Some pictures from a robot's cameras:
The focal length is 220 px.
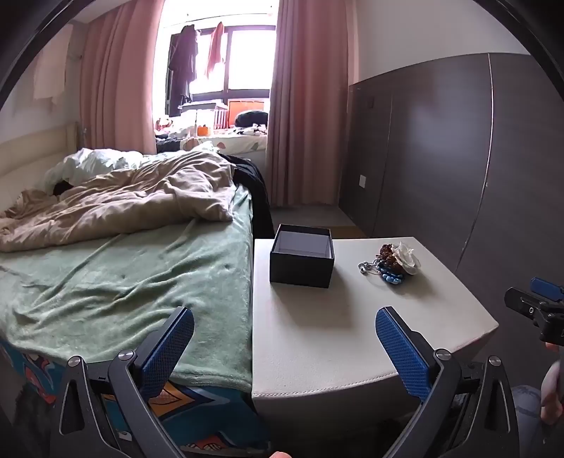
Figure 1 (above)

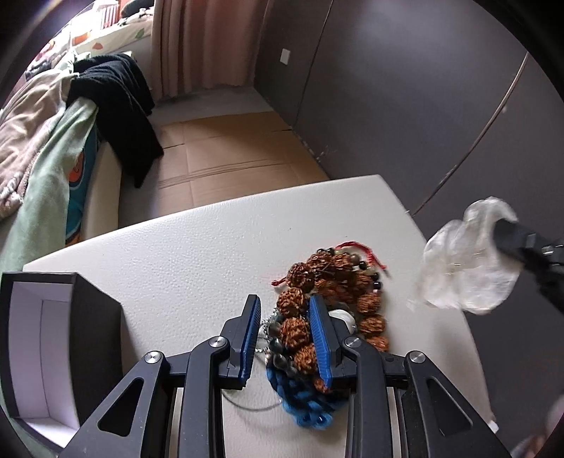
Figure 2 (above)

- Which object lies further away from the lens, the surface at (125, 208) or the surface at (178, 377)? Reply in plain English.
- Out of the surface at (125, 208) and the surface at (178, 377), the one further from the camera is the surface at (125, 208).
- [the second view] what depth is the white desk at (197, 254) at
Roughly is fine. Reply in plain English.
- The white desk at (197, 254) is at a depth of 16 cm.
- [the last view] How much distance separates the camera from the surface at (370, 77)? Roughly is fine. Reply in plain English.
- The surface at (370, 77) appears at a camera distance of 50 cm.
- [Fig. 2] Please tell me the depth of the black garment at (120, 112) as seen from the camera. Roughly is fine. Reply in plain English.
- The camera depth at the black garment at (120, 112) is 44 cm.
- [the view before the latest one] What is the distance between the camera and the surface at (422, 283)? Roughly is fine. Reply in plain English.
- The distance from the camera to the surface at (422, 283) is 37 cm.
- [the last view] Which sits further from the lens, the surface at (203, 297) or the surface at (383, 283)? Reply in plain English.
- For the surface at (383, 283) versus the surface at (203, 297), the deeper object is the surface at (383, 283).
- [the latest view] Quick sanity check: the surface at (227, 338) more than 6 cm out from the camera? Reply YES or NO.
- YES
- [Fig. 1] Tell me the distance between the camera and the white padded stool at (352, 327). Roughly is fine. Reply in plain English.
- Looking through the camera, the white padded stool at (352, 327) is about 29 cm away.
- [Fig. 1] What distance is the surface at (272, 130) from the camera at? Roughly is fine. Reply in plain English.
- The camera's distance to the surface at (272, 130) comes out to 153 cm.
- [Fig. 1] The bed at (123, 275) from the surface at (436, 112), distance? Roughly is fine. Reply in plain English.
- The distance from the bed at (123, 275) to the surface at (436, 112) is 127 cm.
